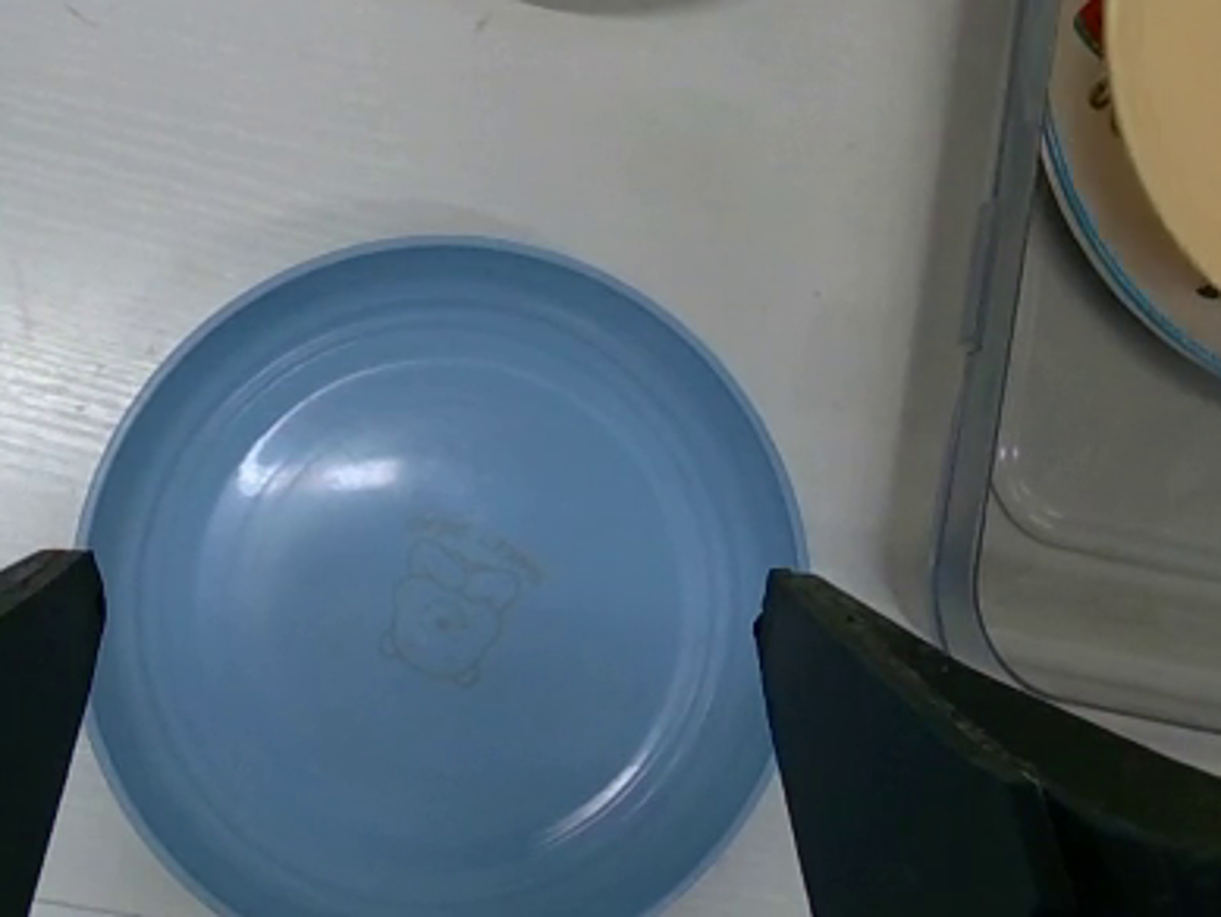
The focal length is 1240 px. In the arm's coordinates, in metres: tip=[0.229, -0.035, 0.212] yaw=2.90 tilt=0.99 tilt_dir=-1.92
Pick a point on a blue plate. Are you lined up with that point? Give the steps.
Blue plate: at (437, 598)
Where the gripper would land if it went straight down: (344, 580)
Gap right in the picture ≈ 0.026 m
Gap up in the picture ≈ -0.005 m
Picture right, in the arm's axes = (cos(yaw), sin(yaw)) = (cos(2.90), sin(2.90)) = (-0.971, 0.239)
Picture up, in the arm's axes = (-sin(yaw), cos(yaw)) = (-0.239, -0.971)
Move = gap right · picture right + gap up · picture up = 0.026 · (-0.971, 0.239) + (-0.005) · (-0.239, -0.971) = (-0.024, 0.011) m
Goal = tip + move = (0.229, -0.035) + (-0.024, 0.011) = (0.205, -0.024) m
Distance to move = √((-0.024)² + 0.011²) = 0.026 m
Lined up (within 0.02 m)? 0.026 ≥ 0.02, so no
